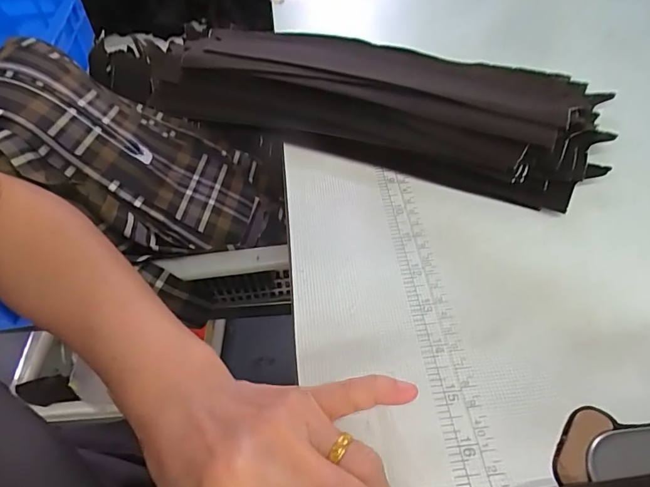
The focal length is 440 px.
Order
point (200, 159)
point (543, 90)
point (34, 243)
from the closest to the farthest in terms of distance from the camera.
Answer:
point (34, 243) < point (543, 90) < point (200, 159)

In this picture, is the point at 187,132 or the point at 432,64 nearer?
the point at 432,64

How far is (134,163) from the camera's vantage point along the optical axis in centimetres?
47.0

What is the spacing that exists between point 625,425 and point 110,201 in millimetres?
415

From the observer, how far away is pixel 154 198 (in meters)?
0.464

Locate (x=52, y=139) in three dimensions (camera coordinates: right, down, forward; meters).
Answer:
(-0.256, -0.098, 0.410)

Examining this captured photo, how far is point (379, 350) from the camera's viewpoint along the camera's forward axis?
23.2 centimetres

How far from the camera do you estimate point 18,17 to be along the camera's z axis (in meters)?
0.704

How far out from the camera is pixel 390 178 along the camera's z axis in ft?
1.049

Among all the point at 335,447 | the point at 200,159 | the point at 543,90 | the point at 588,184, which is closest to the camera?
the point at 335,447

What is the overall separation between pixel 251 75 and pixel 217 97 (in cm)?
3.5

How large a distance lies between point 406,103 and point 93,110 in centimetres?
34.7

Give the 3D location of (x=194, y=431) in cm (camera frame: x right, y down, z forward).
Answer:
(-5.3, 7.6, 17.7)

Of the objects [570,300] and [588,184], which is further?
[588,184]

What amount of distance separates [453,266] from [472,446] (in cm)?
10.6

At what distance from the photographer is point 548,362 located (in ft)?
0.749

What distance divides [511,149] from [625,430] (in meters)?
0.178

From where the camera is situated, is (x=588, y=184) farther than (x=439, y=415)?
Yes

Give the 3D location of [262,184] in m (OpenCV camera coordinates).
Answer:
(-0.086, -0.080, 0.597)

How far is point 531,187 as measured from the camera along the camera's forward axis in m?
0.299

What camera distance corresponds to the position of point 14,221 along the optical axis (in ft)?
0.882

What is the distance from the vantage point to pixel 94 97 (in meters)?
0.482

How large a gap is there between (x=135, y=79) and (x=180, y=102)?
323 mm
